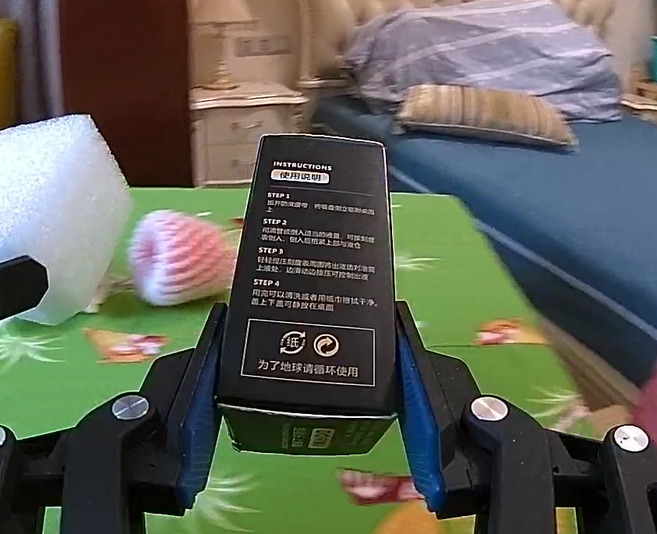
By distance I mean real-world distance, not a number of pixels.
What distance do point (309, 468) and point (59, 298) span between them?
15.9 centimetres

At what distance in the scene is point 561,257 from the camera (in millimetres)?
816

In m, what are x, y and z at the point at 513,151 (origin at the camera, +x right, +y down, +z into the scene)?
(0.530, -0.314, 1.266)

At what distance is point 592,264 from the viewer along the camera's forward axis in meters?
0.75

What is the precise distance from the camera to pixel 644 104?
2502mm

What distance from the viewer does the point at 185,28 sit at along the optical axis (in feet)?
2.67

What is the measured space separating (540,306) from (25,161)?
907 mm

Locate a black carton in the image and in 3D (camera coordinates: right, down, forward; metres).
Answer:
[312,277], at (-0.004, 0.002, 0.112)

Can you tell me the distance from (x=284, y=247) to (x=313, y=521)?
167 millimetres

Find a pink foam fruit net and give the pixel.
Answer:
[181,258]

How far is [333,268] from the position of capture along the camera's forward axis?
0.11m

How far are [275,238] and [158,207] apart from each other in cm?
47.3

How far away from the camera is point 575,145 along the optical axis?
1.28 metres

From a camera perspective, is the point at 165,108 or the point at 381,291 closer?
the point at 381,291

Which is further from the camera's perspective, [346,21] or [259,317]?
[346,21]

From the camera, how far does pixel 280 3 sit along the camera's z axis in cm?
189.1

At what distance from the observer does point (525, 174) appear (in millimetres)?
1094

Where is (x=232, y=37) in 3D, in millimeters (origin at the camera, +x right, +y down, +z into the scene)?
(-420, -996, 1908)

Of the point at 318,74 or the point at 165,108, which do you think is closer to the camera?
the point at 165,108

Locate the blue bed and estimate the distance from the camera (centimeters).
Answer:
[656, 215], 88.6 centimeters
